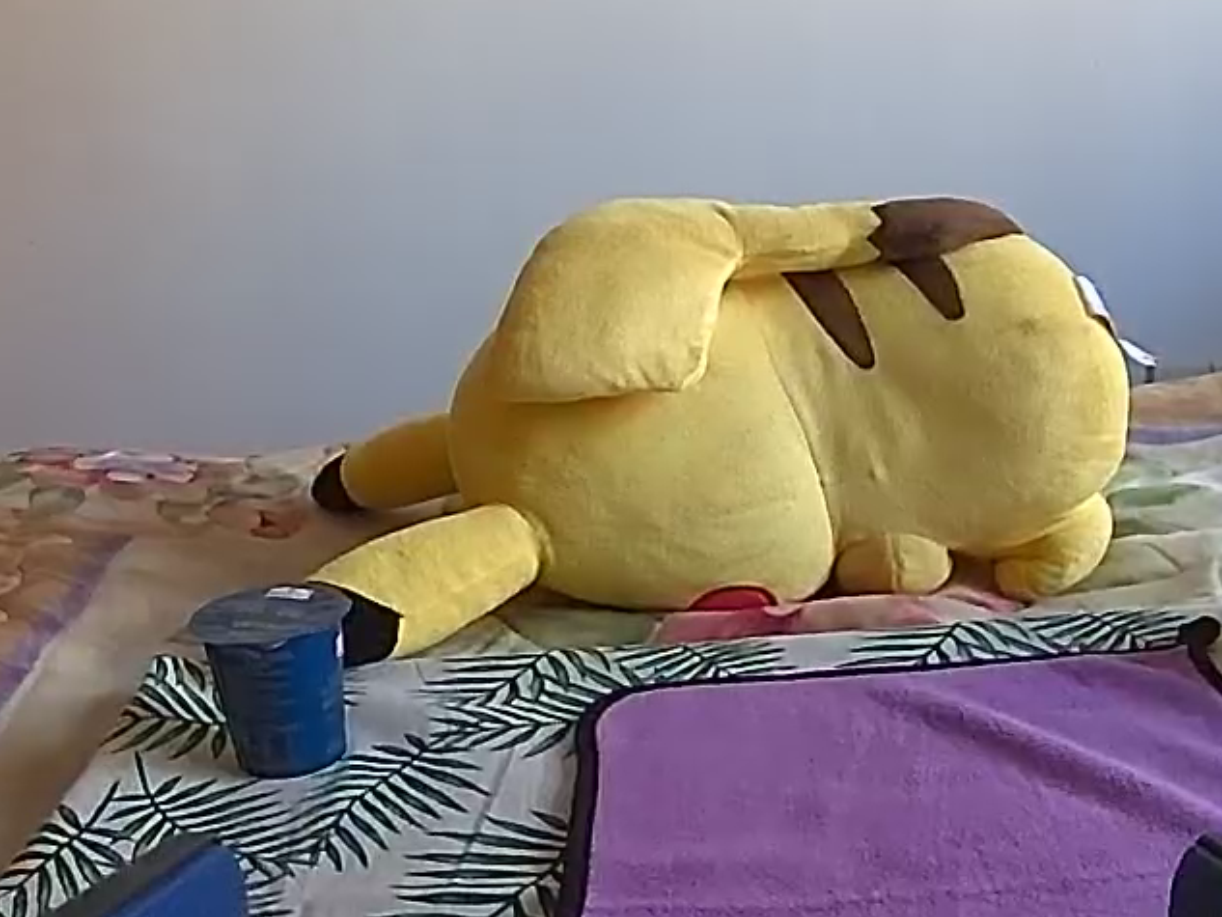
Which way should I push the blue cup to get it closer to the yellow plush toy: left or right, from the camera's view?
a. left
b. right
b
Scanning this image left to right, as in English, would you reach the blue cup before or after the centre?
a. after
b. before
b
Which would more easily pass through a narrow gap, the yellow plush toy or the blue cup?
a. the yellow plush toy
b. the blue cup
b
